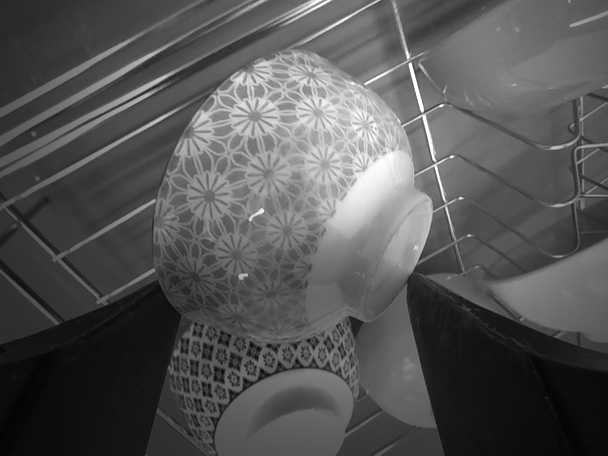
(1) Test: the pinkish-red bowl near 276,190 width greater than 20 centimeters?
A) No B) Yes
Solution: A
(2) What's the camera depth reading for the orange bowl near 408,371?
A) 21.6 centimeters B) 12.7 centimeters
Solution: A
